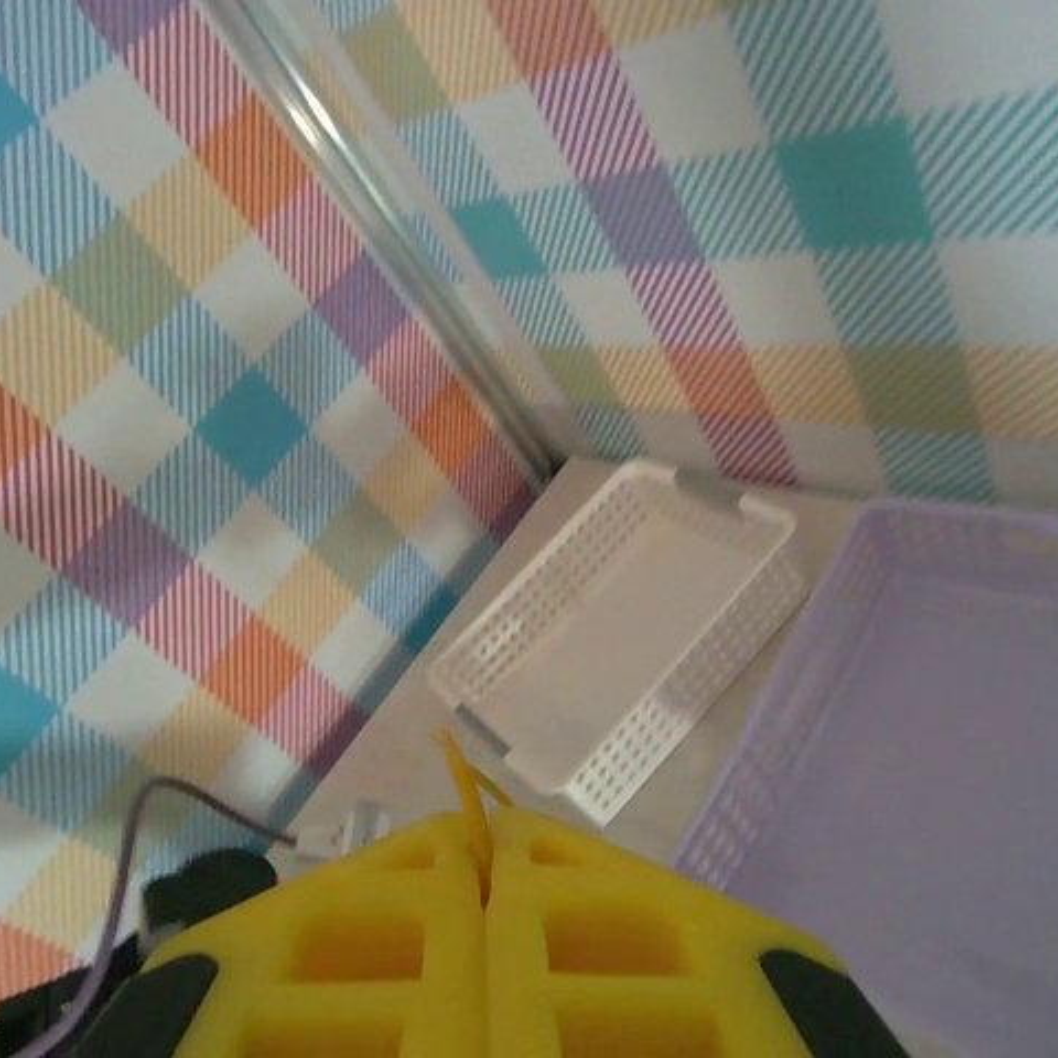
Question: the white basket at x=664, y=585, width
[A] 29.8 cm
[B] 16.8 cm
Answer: A

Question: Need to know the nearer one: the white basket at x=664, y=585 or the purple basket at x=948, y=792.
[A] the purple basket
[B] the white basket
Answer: A

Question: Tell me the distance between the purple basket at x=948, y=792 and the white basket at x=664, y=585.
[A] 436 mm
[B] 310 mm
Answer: B

